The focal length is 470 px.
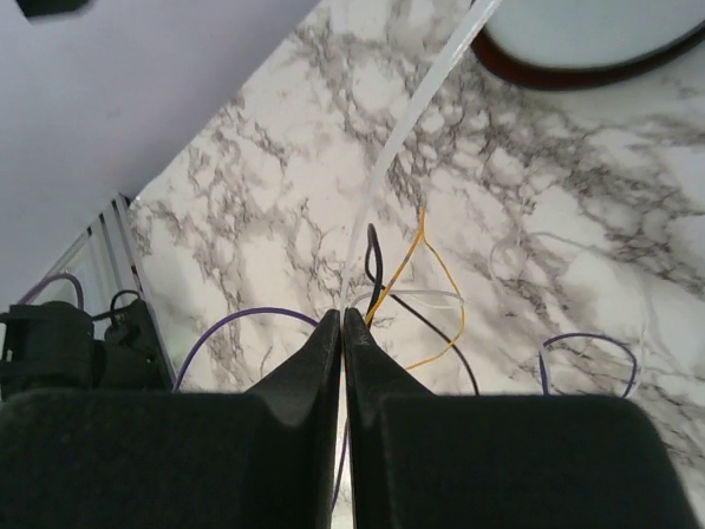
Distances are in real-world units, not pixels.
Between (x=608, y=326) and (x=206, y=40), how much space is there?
0.577 metres

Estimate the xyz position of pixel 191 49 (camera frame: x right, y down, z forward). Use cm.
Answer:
(-21.0, -28.2, 60.1)

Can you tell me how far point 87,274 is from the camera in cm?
66.7

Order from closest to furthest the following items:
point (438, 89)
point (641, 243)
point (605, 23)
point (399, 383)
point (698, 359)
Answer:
point (399, 383)
point (698, 359)
point (641, 243)
point (605, 23)
point (438, 89)

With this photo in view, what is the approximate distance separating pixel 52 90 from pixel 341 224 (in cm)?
40.9

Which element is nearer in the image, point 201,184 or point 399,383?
point 399,383

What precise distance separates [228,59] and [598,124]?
0.490 m

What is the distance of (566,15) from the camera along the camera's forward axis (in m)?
0.367

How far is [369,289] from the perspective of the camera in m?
0.399

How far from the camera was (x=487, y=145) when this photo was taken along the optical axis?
389 mm

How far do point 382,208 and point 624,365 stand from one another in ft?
0.750

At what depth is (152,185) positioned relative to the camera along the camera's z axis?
2.169 feet

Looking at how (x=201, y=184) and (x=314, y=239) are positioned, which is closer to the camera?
(x=314, y=239)

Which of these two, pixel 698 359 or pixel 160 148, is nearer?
pixel 698 359

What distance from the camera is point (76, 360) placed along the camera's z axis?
413mm

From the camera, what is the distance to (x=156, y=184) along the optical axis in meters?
0.656

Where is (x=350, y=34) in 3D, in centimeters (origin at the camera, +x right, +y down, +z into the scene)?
(-0.3, -26.8, 53.7)

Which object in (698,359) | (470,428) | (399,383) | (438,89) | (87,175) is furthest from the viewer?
(87,175)

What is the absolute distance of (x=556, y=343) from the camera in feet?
1.008

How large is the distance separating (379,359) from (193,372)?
1.389 ft

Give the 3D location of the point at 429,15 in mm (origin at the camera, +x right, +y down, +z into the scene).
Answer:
(80, -259, 480)

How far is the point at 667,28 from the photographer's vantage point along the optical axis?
0.318 meters

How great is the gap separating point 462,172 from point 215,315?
0.948 ft
